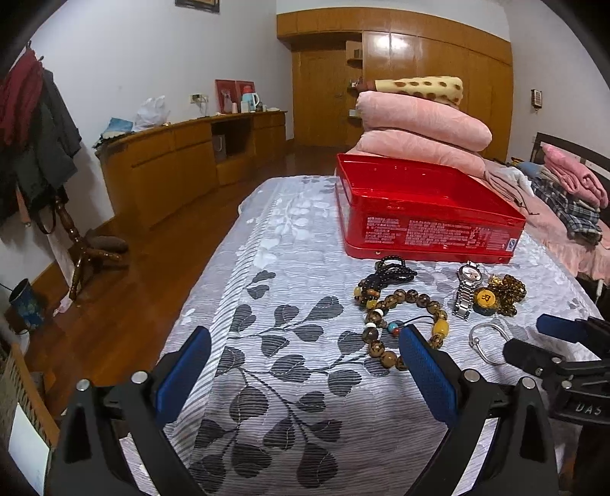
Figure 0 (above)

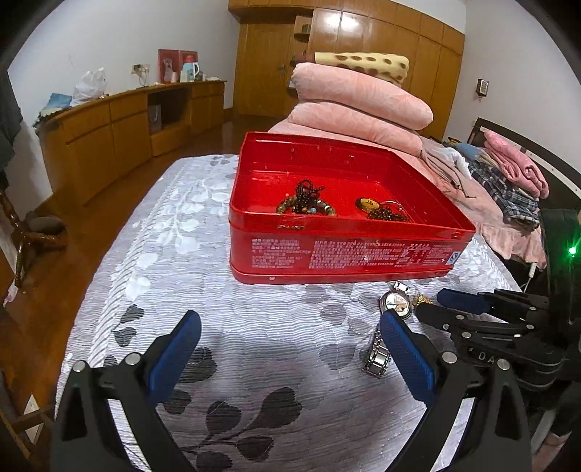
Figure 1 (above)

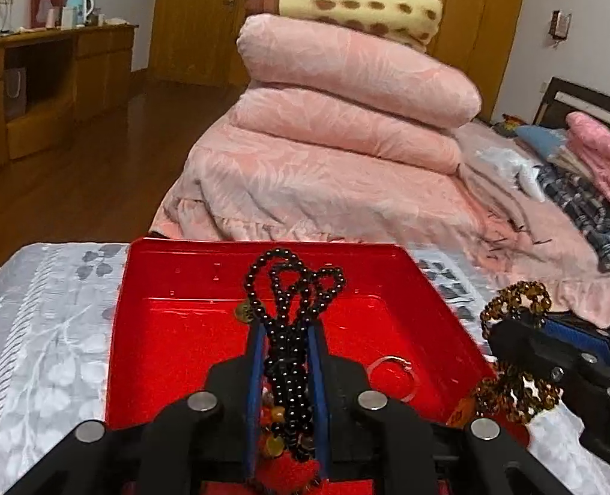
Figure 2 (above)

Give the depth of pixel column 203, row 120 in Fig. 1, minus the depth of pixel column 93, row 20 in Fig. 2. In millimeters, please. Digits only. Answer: 299
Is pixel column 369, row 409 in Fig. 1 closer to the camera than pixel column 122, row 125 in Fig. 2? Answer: Yep.
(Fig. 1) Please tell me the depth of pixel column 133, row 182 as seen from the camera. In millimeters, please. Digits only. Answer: 1203
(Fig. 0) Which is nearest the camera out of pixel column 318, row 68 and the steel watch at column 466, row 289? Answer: steel watch at column 466, row 289
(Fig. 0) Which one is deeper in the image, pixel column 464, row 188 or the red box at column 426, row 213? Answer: pixel column 464, row 188
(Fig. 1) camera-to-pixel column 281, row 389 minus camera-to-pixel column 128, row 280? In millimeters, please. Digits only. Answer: -38
